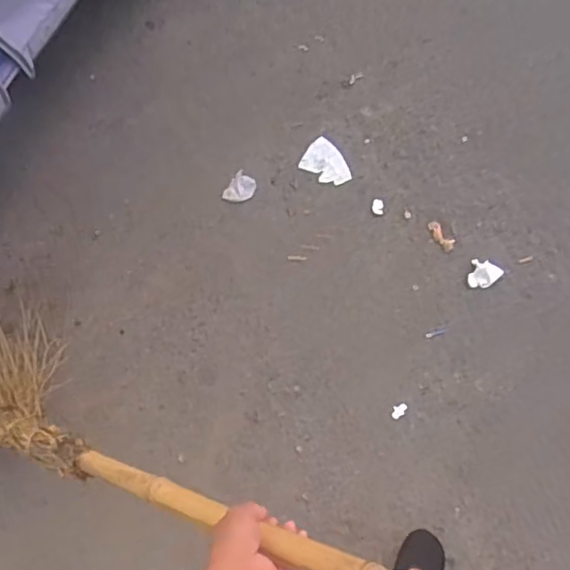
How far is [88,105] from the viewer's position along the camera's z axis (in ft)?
5.146

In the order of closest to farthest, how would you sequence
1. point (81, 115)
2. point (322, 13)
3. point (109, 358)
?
point (109, 358)
point (81, 115)
point (322, 13)

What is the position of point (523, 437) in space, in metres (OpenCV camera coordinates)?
(0.498, 0.322, 1.304)

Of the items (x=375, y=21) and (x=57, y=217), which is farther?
(x=375, y=21)

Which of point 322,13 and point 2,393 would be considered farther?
point 322,13

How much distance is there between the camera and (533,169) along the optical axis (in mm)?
1574

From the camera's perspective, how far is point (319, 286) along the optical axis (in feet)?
4.624

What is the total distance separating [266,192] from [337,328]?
0.383m

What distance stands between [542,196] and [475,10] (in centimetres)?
59.4

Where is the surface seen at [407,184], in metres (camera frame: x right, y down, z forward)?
(0.297, -0.244, 1.540)

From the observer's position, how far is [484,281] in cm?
143.9

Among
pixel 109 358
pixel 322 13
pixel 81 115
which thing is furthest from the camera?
pixel 322 13

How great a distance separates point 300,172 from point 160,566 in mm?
947

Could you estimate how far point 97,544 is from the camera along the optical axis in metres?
1.149

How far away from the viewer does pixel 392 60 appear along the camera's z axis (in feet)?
5.537

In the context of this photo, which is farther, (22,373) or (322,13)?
(322,13)

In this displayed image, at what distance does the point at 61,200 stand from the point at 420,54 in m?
1.013

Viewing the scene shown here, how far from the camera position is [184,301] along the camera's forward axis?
1383mm

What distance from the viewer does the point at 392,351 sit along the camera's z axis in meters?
1.353

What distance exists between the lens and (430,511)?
1.223 metres

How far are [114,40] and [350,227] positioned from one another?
0.829m

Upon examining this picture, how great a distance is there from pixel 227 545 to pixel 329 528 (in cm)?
77.4

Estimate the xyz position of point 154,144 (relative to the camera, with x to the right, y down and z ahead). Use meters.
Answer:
(-0.329, -0.351, 1.548)
